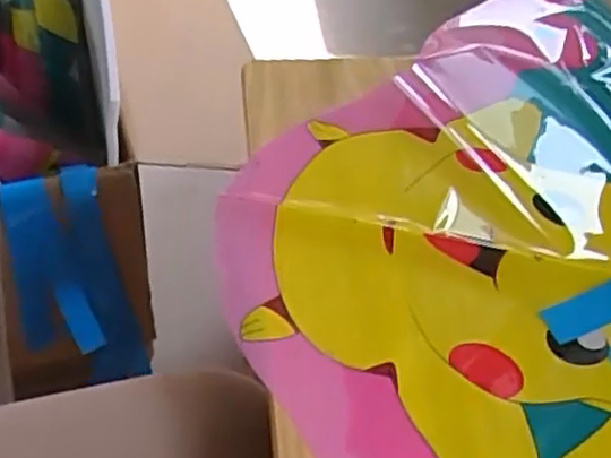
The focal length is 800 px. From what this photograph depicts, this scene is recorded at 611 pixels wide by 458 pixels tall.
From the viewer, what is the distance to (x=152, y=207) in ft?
4.065

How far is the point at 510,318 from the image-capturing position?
511 mm

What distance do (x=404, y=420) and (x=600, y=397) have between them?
120 mm

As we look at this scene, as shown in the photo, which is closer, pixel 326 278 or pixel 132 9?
pixel 326 278

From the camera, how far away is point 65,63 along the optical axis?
41.68 inches

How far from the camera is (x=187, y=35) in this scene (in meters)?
1.046

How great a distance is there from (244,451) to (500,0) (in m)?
0.520

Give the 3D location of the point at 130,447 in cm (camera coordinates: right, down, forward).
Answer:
(-10.2, 12.6, 48.3)

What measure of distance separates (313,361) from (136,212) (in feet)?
1.263

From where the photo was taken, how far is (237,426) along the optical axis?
0.512 meters

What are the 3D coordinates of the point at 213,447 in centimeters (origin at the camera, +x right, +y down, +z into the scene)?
(-5.6, 13.1, 50.1)

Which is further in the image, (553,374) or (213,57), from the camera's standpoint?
(213,57)

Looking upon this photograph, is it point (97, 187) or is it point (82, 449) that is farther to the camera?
point (97, 187)

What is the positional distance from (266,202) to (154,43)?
596 millimetres

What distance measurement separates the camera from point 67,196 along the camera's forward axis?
2.528 ft

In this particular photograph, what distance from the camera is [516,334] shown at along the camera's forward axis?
50.5cm

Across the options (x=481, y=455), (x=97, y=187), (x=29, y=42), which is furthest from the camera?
(x=29, y=42)

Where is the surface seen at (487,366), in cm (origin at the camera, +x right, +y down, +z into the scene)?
(11.0, 8.2, 49.2)

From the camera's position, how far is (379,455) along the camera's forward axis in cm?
44.4

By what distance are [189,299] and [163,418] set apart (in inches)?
28.77

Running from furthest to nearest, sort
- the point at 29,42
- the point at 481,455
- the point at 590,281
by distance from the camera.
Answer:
the point at 29,42 > the point at 590,281 > the point at 481,455

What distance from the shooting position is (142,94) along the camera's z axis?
1.127 meters

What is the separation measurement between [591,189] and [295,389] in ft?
0.905
